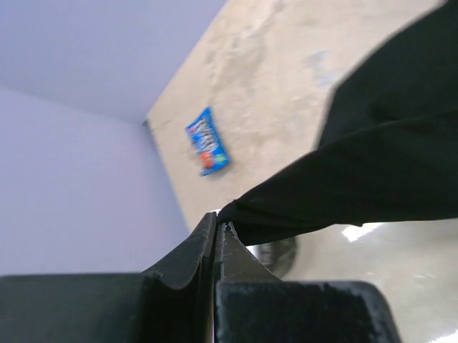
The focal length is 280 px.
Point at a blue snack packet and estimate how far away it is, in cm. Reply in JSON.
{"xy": [208, 140], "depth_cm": 48.6}
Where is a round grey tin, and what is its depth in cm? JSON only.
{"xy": [278, 256], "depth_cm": 34.3}
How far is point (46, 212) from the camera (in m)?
0.405
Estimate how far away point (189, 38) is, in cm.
56.4
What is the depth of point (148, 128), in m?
0.703
